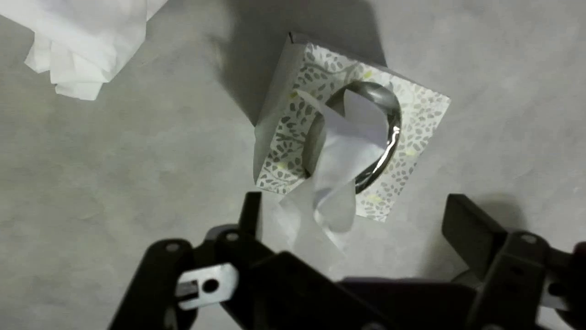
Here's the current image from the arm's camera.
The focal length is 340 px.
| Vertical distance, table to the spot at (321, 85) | 13.3 centimeters |
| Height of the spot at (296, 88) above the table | 13.3 centimeters |
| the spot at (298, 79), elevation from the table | 13.3 centimeters |
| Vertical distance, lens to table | 35.9 centimeters |
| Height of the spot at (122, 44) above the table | 4.4 centimeters |
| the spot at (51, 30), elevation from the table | 6.5 centimeters |
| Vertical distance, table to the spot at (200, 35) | 0.0 centimeters |
